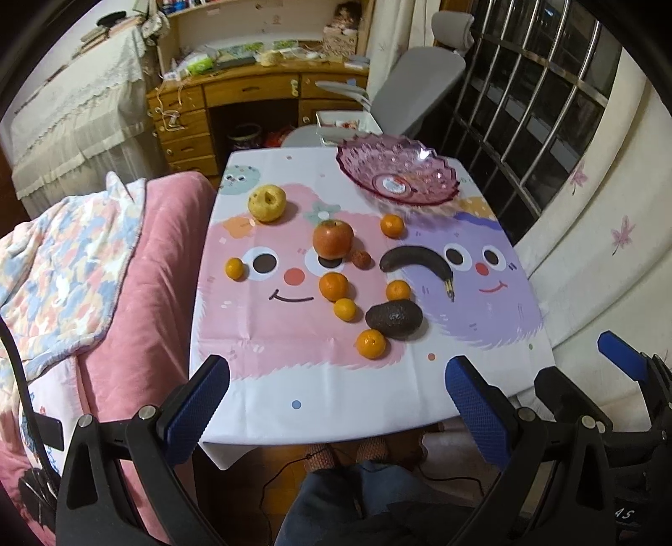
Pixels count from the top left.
<question>Could you estimate how far the yellow apple at (267,201) is from the camera?</question>
<answer>17.2 in</answer>
<question>How wide does the red apple at (332,235) measure?</question>
<answer>2.5 in</answer>
<question>Estimate depth: the dark banana at (400,256).</question>
<answer>16.9 in</answer>
<question>Do you know how wide the dark avocado at (395,319) is?</question>
<answer>2.1 in</answer>
<question>What is the length of the dark avocado at (395,319) at its widest or tallest, whichever is longer?</question>
<answer>3.2 in</answer>
<question>What distance separates the yellow apple at (267,201) from the dark avocado at (395,319)?</question>
<answer>11.7 in</answer>
